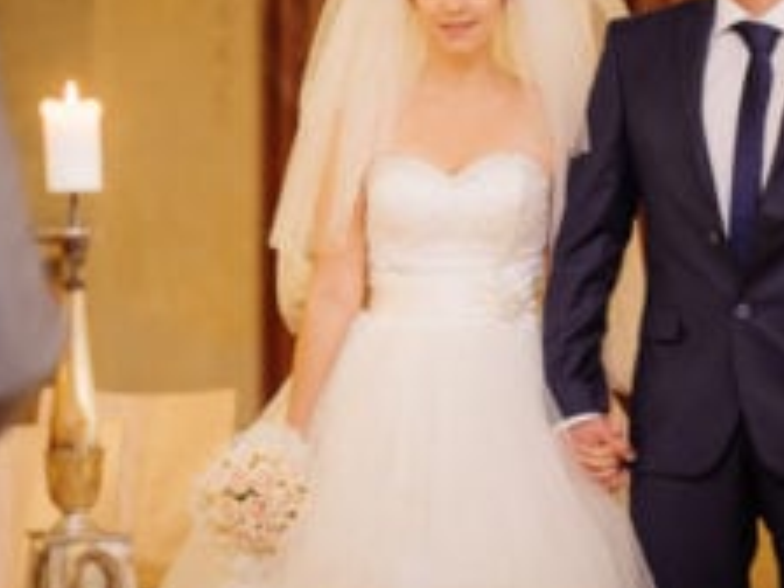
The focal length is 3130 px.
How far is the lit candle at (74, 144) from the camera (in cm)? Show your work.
Opposite edges: (70, 80), (72, 195)
Real size ≈ 15.8 cm
Size in pixels = √((72 − 70)² + (195 − 80)²) = 115 px
Depth = focal length × real size ÷ size in pixels = 3130 × 15.8 ÷ 115 = 430.0 cm
